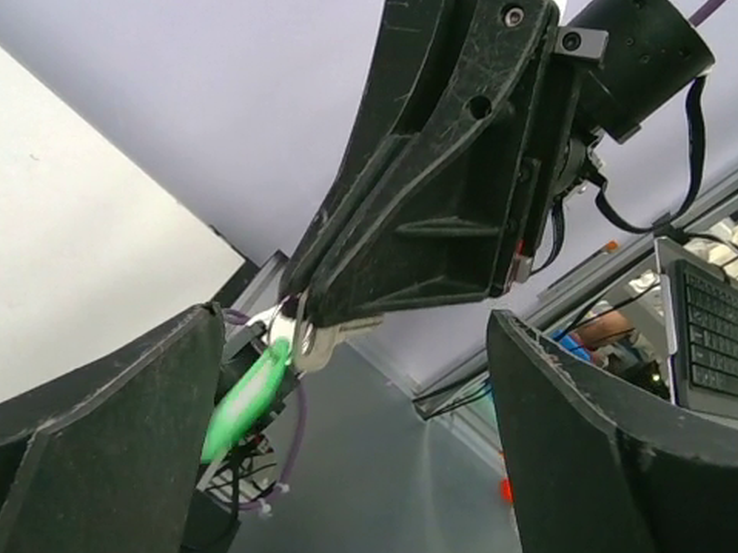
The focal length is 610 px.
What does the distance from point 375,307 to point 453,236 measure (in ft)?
0.12

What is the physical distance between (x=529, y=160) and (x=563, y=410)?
5.02 inches

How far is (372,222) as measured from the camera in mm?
163

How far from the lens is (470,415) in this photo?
920mm

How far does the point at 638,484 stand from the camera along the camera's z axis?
0.06 metres

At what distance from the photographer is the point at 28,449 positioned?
7.0cm

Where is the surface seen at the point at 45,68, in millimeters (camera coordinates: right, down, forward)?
(-418, -268, 765)

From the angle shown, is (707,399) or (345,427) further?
(345,427)

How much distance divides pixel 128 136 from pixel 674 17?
0.71m

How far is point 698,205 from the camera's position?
0.62 m

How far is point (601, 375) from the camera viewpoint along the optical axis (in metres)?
0.10

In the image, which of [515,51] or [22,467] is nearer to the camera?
[22,467]

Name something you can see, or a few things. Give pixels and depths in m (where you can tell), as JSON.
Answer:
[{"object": "green keyring", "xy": [245, 404]}, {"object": "small silver key", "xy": [319, 347], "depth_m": 0.165}]

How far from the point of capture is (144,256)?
68.5 cm

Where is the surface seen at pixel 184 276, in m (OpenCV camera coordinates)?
(-0.216, -0.001, 0.709)

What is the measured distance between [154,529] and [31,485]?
0.145 feet

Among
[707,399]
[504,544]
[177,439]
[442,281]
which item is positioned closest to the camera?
[177,439]

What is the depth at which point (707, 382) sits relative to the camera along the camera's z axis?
0.59 metres
